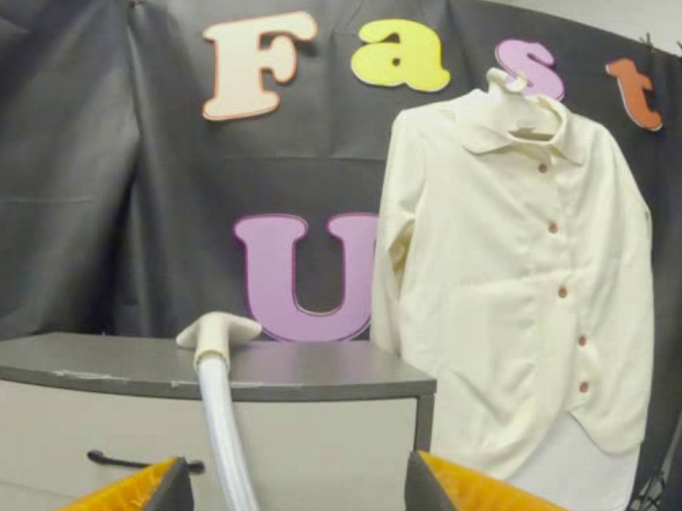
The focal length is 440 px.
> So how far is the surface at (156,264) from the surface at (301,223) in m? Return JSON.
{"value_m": 0.301}
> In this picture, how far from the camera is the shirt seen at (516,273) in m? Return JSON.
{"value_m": 0.543}
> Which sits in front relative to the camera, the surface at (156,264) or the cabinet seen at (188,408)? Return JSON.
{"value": "cabinet seen at (188,408)"}
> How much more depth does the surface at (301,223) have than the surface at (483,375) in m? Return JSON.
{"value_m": 0.372}
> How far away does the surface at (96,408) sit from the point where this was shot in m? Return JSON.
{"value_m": 0.333}
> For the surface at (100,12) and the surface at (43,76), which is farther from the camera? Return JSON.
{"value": "surface at (100,12)"}
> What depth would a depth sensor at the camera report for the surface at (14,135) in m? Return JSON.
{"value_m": 0.557}
